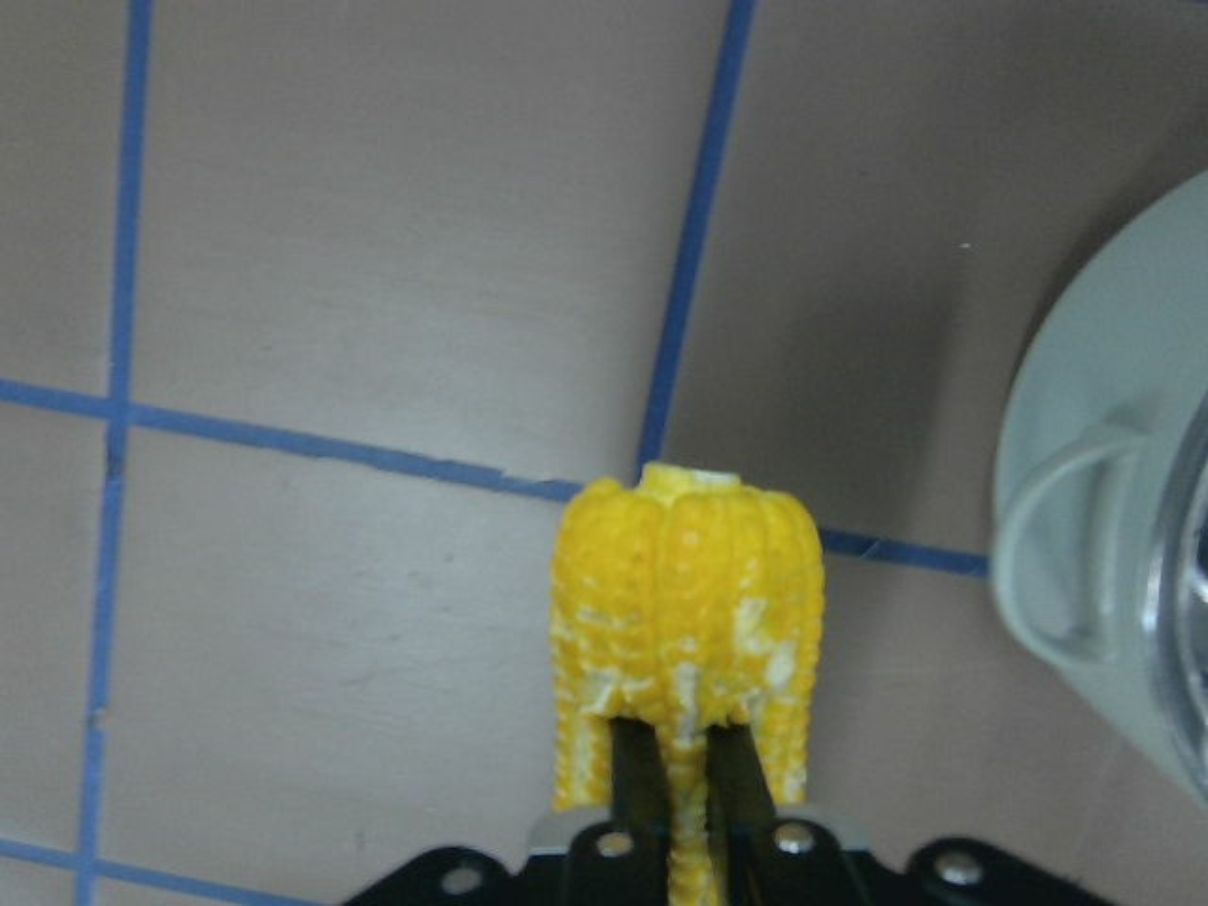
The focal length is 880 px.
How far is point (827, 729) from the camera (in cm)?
40.5
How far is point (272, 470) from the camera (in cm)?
39.2
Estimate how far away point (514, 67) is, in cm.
35.0
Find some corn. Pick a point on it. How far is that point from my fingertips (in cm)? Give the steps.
Where the fingertips would meet: pixel (677, 770), depth ≈ 16.0 cm
Corn: pixel (686, 614), depth ≈ 14.3 cm
Ahead = object depth − fingertip depth = 14.3 − 16.0 = -1.7 cm
Right of the fingertips ≈ 0.0 cm
Down from the fingertips ≈ -3.2 cm
Total distance = √(ahead² + right² + down²) = √((-1.7)² + 0.0² + (-3.2)²) = 3.6 cm
